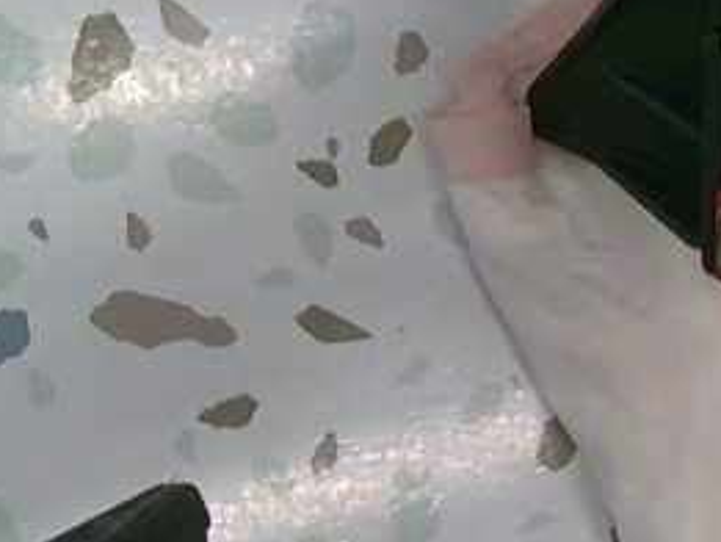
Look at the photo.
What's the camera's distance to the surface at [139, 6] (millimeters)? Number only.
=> 257
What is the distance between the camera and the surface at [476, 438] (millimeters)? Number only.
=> 279
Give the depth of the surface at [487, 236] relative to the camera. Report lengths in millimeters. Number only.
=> 276
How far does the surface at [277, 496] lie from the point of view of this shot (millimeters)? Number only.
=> 266
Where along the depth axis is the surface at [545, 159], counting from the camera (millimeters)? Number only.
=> 281
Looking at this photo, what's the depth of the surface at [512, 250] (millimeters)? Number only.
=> 277
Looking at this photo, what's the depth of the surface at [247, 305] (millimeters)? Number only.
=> 263
